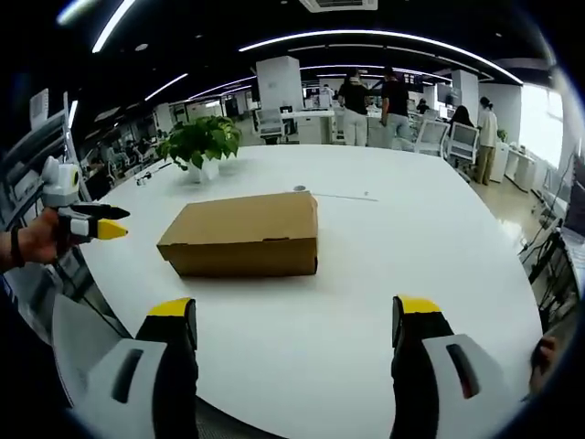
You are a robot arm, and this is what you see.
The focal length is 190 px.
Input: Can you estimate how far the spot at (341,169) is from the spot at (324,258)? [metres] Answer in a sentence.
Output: Measured in 3D, the distance from the spot at (324,258) to the spot at (341,169) is 0.460 metres.
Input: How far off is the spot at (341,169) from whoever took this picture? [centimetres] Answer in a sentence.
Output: The depth of the spot at (341,169) is 72.0 centimetres.
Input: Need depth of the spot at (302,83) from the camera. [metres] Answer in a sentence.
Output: The estimated depth of the spot at (302,83) from the camera is 5.260 metres.
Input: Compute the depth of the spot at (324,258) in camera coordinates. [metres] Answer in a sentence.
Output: The distance between the lens and the spot at (324,258) is 0.364 metres.
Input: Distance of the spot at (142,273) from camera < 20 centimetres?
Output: No
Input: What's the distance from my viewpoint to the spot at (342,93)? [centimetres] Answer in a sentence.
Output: From the viewpoint of this photo, the spot at (342,93) is 225.2 centimetres away.
